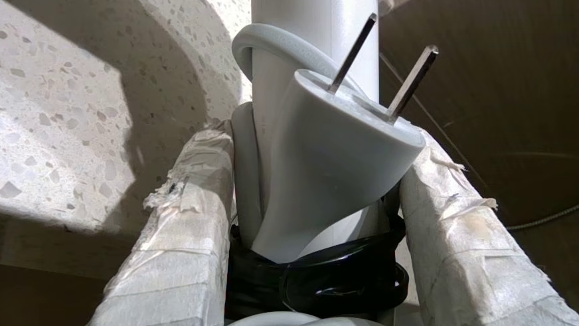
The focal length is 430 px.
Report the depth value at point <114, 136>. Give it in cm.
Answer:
15.0 centimeters
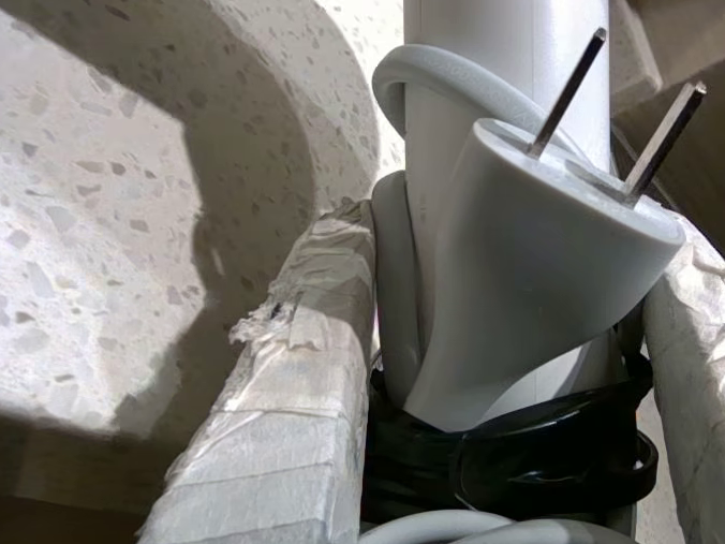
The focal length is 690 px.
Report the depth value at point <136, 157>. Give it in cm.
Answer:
14.9 centimeters
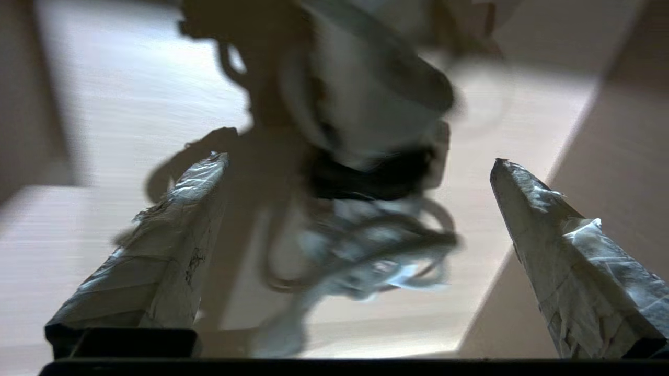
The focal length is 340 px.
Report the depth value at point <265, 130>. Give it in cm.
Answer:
17.9 centimeters
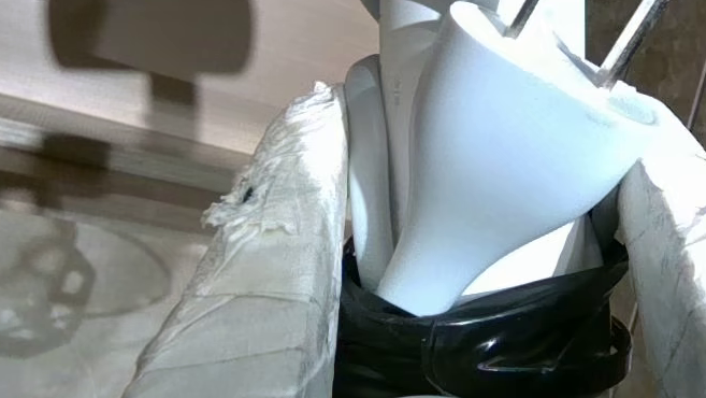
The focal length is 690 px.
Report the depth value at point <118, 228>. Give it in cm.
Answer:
90.0 centimeters
